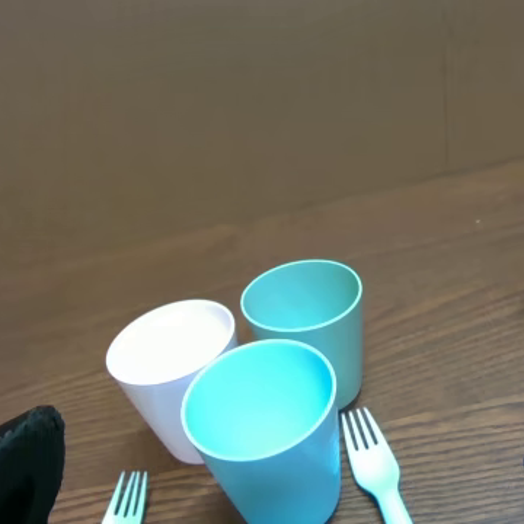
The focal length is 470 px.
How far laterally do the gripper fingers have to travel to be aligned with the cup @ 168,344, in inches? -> Estimate: 3.3in left.
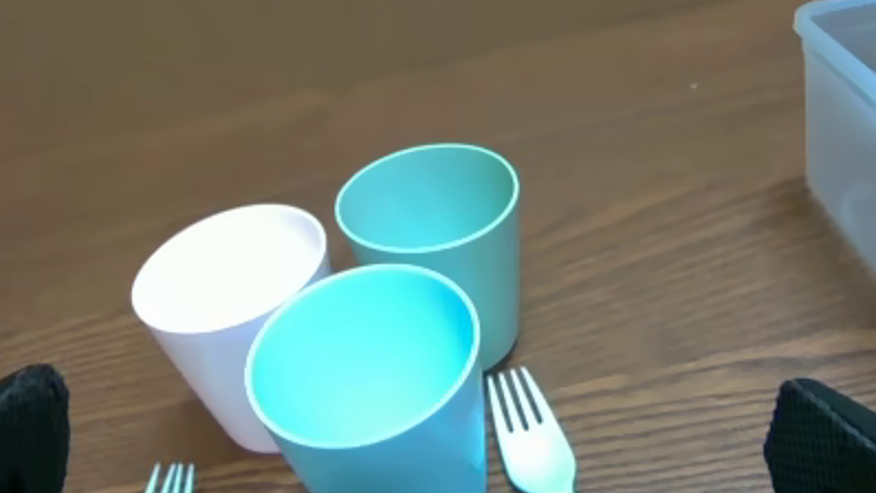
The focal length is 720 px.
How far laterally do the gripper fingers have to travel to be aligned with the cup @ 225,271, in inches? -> Estimate: 3.3in left.
